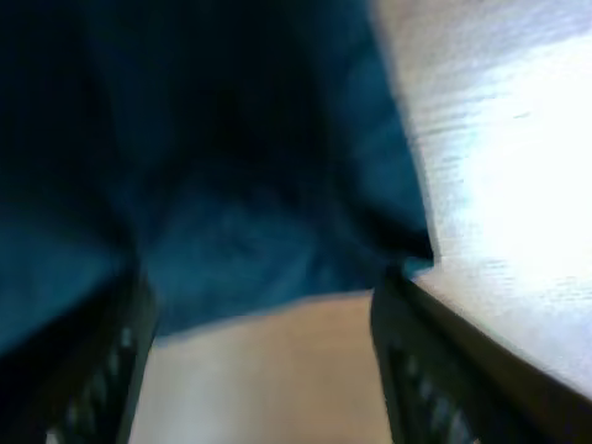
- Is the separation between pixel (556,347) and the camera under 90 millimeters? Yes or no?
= No.
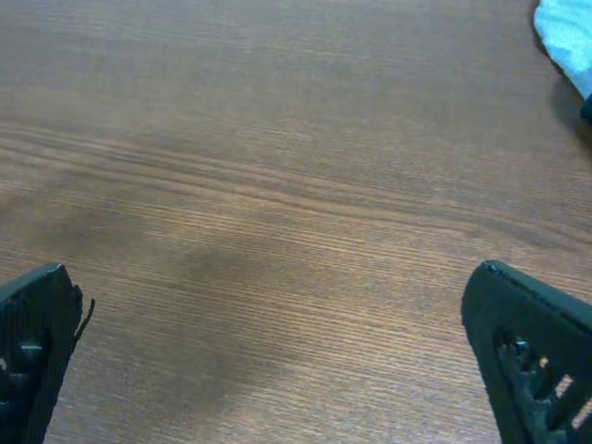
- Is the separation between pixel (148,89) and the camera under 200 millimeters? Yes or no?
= No.
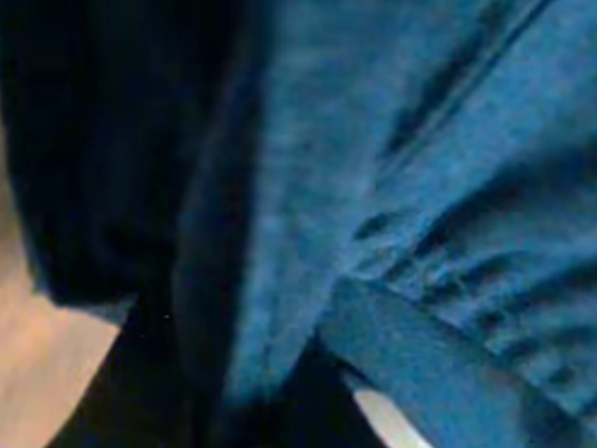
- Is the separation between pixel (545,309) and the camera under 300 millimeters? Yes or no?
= Yes.
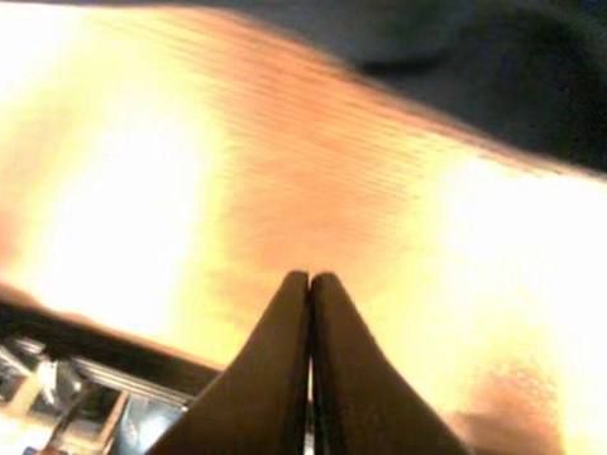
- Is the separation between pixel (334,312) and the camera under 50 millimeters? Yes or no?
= No.
